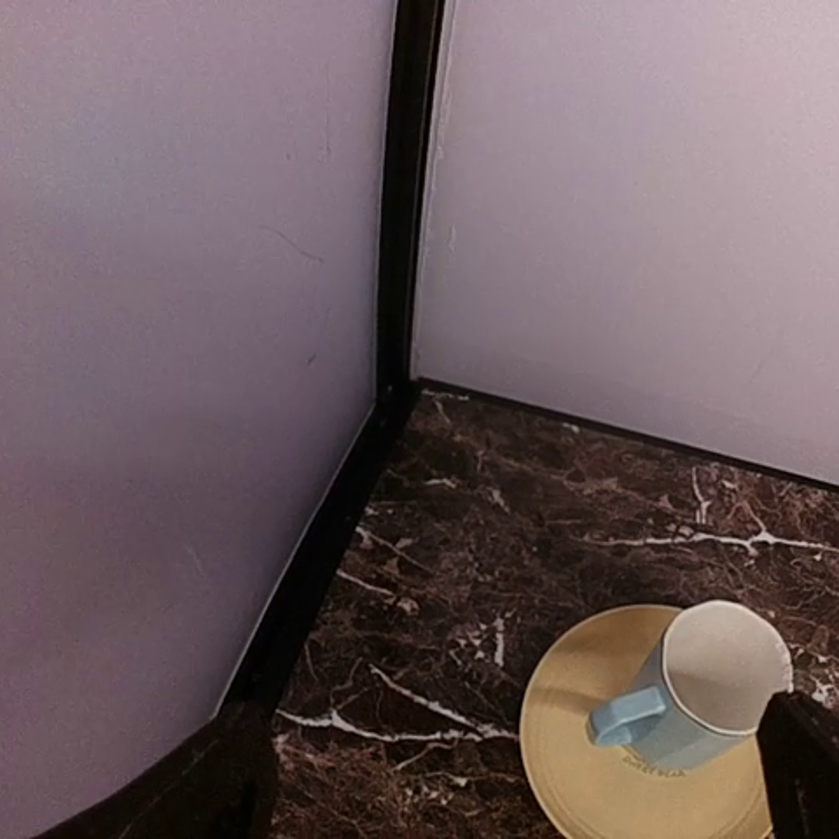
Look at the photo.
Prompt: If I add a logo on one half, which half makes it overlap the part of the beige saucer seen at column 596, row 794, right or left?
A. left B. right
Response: B

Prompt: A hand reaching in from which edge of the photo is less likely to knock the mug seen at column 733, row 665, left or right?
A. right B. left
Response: B

